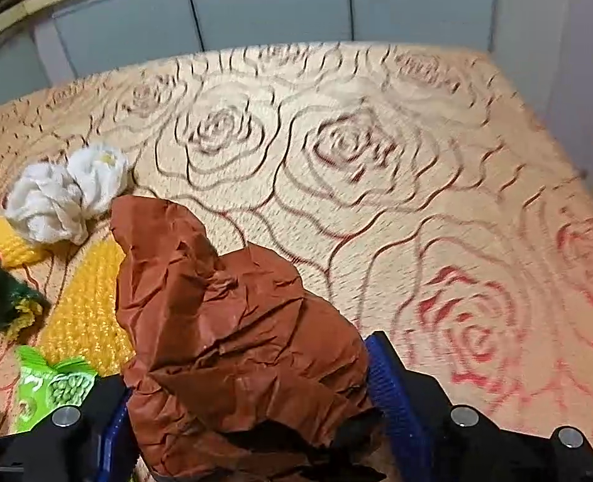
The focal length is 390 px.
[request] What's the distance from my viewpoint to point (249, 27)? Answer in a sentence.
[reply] The camera sees point (249, 27) at a depth of 808mm.
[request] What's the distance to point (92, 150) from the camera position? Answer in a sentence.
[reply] Point (92, 150) sits 233mm from the camera.
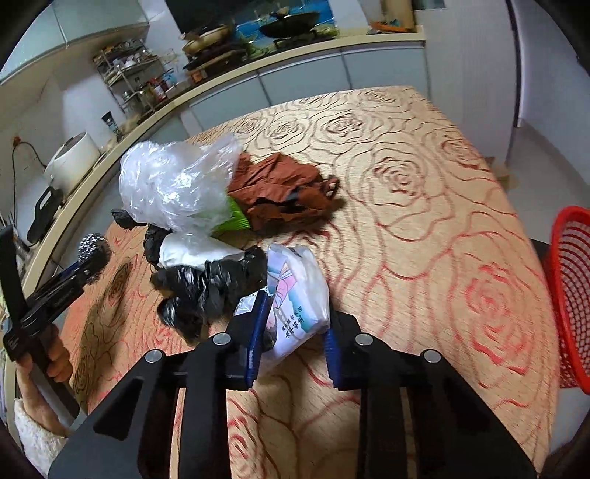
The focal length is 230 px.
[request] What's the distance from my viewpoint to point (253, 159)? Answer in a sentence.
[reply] The camera sees point (253, 159) at a depth of 305mm.
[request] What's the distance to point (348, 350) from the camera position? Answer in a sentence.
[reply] Point (348, 350) sits 75mm from the camera.
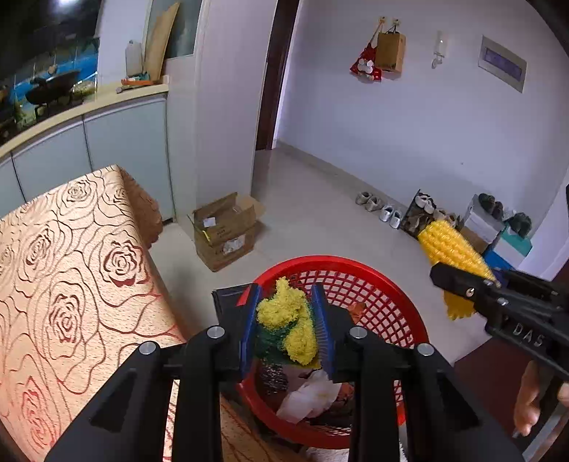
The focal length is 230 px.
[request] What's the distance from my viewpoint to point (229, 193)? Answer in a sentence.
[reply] The camera sees point (229, 193) at a depth of 1045mm.
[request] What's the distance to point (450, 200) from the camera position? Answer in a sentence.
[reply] Point (450, 200) sits 1361mm from the camera.
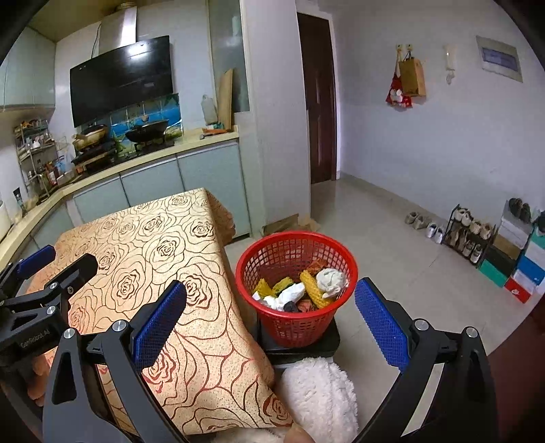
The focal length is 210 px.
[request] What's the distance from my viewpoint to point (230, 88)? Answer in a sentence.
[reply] The camera sees point (230, 88) at a depth of 1027mm.
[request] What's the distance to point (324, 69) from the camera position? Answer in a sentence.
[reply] Point (324, 69) sits 1757mm from the camera.
